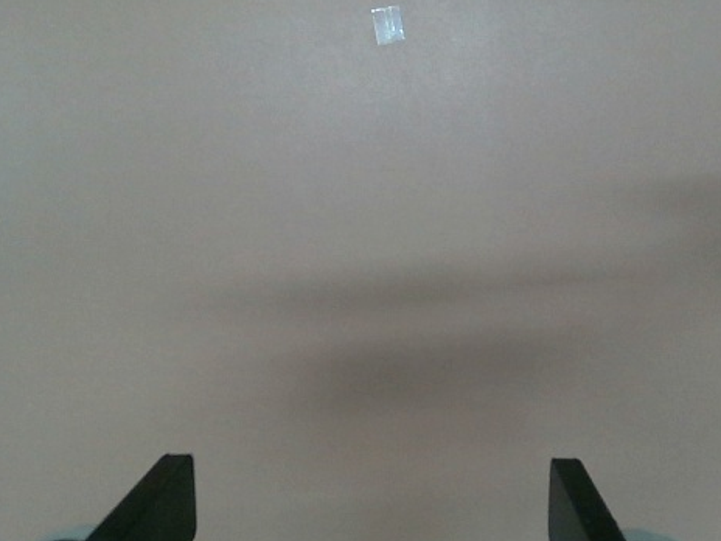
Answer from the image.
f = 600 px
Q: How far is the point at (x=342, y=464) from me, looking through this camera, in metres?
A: Somewhere near 0.595 m.
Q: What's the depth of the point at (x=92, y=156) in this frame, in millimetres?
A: Maybe 551 mm.
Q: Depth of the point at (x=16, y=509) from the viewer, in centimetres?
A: I'd estimate 63.9 cm.
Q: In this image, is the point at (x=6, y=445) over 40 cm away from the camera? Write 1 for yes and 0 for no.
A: 1
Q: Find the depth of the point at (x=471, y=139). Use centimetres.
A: 51.4 cm or so.
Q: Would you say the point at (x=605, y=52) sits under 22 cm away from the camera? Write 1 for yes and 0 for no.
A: 0
